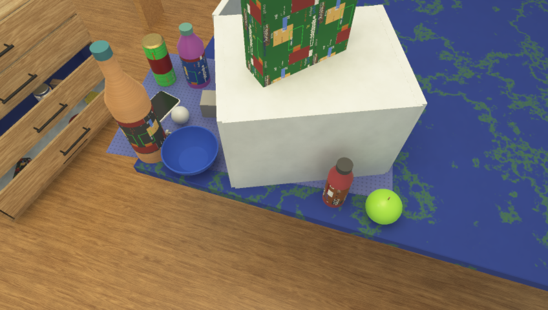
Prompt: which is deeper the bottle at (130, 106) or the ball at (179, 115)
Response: the ball

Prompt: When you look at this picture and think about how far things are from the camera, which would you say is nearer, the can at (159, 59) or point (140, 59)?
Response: the can at (159, 59)

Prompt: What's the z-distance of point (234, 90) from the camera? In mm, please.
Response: 594 mm

